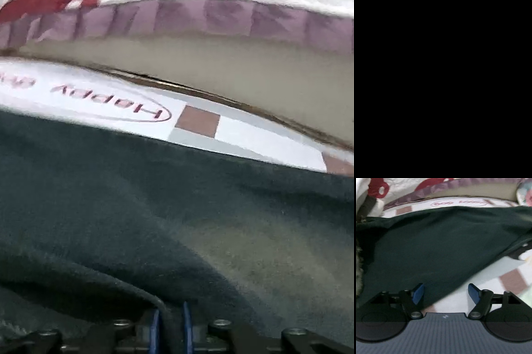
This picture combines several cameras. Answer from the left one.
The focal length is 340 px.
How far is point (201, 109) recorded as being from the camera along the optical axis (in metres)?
0.446

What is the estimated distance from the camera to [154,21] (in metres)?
0.416

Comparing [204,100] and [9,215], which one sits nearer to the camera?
[9,215]

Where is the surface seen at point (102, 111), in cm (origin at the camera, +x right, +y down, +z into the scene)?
(-8.6, -7.8, 39.4)

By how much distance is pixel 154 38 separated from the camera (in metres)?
0.433

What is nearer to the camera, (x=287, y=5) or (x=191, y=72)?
(x=287, y=5)

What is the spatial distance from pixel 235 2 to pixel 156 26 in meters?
0.107

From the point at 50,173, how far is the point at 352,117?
0.394 meters

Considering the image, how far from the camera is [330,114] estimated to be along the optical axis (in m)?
0.432

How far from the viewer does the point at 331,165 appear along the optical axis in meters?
0.418

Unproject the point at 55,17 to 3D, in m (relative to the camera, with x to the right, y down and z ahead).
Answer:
(-0.172, -0.237, 0.441)

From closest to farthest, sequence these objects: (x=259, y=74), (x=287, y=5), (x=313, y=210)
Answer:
(x=313, y=210) → (x=287, y=5) → (x=259, y=74)

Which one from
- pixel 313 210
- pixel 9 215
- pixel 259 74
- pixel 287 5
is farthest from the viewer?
pixel 259 74

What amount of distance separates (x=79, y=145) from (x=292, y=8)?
1.002ft

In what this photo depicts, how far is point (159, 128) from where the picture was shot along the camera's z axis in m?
0.388

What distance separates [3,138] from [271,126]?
0.341 meters

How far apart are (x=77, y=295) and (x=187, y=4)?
1.222 feet

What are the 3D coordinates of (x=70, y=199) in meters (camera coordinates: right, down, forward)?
(-0.059, 0.012, 0.185)

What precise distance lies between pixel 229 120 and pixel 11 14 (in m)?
0.370

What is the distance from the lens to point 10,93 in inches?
15.52

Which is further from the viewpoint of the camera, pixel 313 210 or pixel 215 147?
pixel 215 147

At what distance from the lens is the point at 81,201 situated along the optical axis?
184 mm

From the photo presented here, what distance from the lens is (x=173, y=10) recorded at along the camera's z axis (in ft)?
1.323
